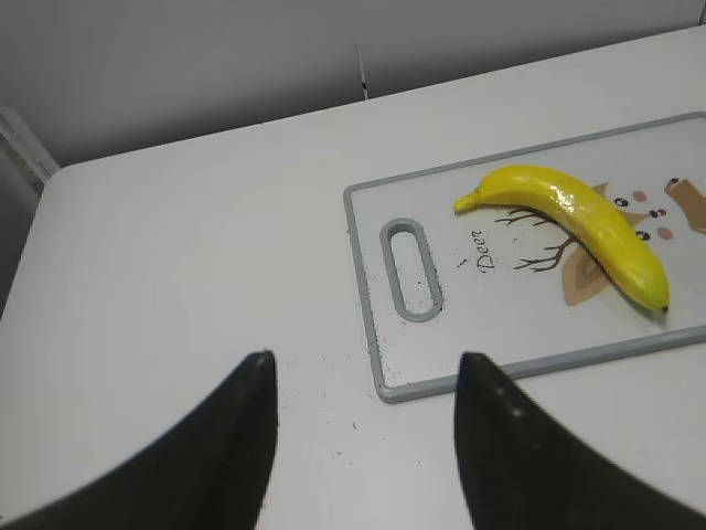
- How distant is the banana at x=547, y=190 from the gripper fingertips?
- Around 38.3 centimeters, I'd say.
